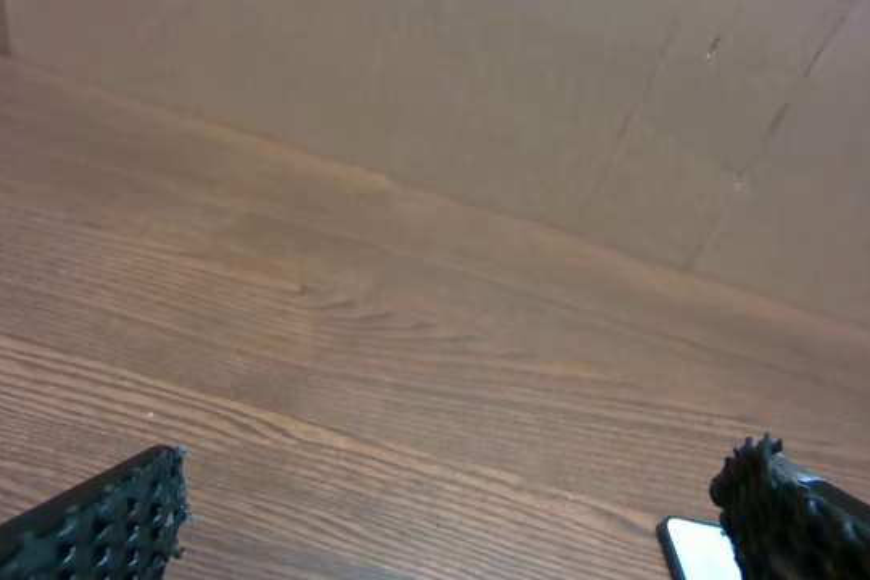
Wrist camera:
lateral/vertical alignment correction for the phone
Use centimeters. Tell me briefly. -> You'd go 14.5 centimetres right and 18.1 centimetres down.
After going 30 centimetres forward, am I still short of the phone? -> No
